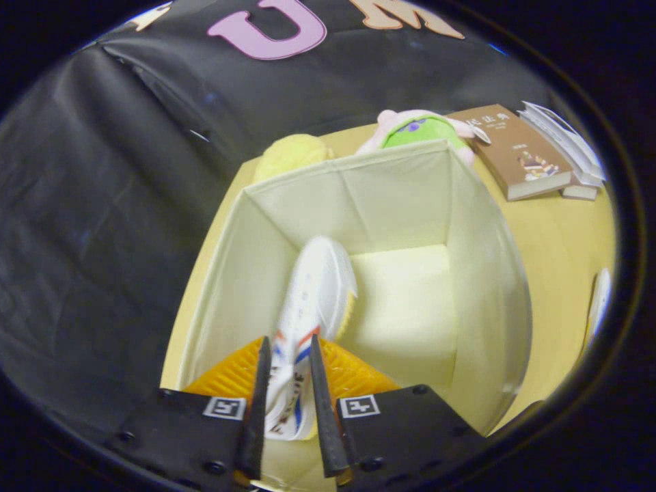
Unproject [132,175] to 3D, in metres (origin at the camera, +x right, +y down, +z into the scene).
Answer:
(-0.577, -0.259, 0.453)

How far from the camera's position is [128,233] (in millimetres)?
452

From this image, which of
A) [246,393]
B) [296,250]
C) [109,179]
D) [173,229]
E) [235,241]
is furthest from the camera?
[173,229]

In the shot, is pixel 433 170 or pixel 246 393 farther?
pixel 433 170

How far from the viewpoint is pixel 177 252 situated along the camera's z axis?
2.009 feet

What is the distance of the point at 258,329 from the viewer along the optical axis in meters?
0.192

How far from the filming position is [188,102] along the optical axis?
1.647ft

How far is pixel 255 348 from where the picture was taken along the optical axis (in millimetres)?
115

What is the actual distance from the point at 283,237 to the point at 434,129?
0.274 metres

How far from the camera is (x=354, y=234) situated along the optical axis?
10.25 inches

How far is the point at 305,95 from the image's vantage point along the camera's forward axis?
0.538m

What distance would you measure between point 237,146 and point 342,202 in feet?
2.342

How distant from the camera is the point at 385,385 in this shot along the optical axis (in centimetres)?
8.0

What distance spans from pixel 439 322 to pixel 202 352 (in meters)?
0.237

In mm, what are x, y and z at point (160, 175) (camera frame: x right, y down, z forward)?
(-544, -281, 560)

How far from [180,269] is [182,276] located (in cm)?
2.8

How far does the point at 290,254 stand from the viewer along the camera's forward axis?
0.880ft

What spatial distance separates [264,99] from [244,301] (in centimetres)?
70.5

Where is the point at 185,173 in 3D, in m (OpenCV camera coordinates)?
(-0.488, -0.305, 0.637)

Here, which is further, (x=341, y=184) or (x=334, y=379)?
(x=341, y=184)

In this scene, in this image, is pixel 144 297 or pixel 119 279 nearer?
pixel 119 279

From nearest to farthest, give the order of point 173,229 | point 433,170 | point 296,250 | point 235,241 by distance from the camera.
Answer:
point 433,170 → point 235,241 → point 296,250 → point 173,229

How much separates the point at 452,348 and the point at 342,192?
0.222 meters
